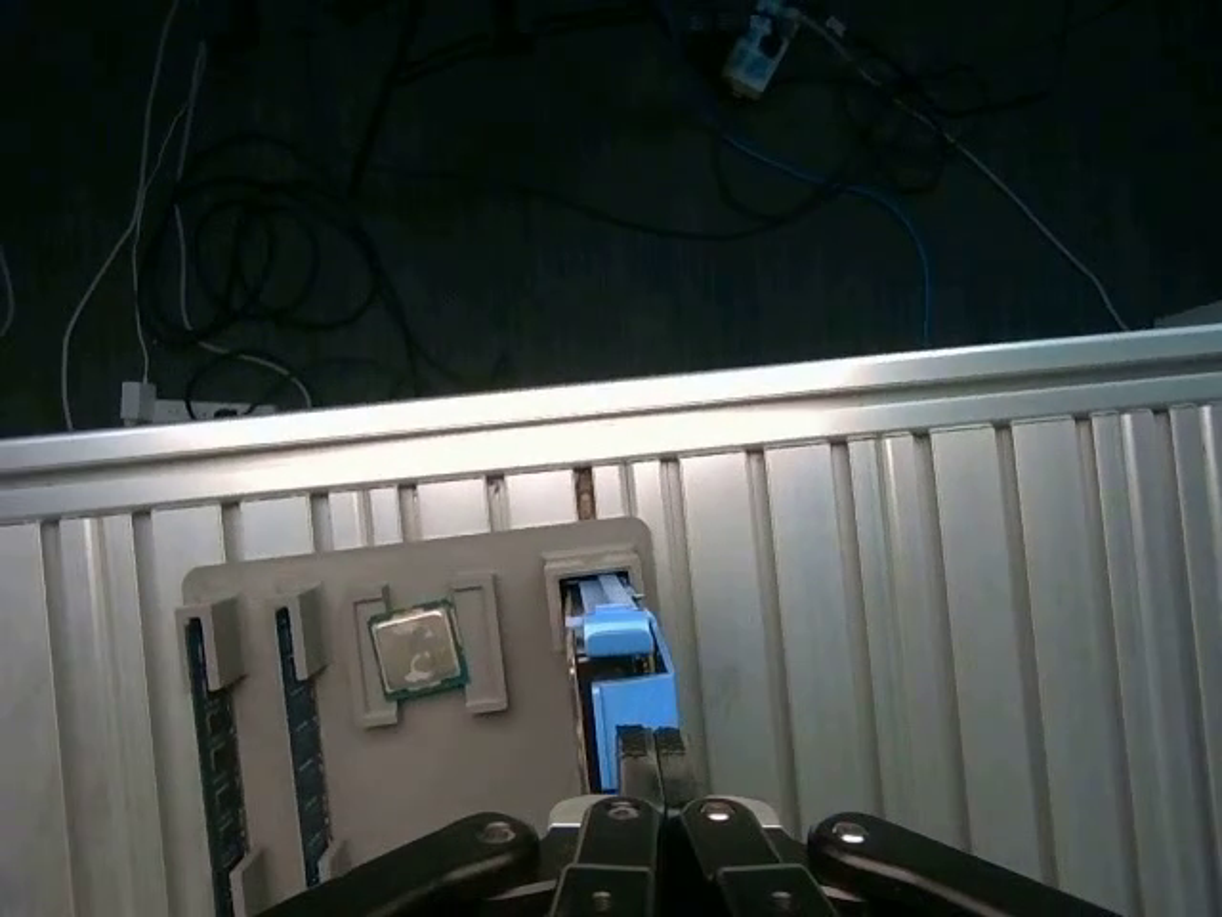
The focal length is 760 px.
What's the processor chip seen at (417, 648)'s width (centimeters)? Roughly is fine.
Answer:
That'd be about 4 centimeters.
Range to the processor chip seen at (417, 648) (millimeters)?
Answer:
Around 320 millimeters.
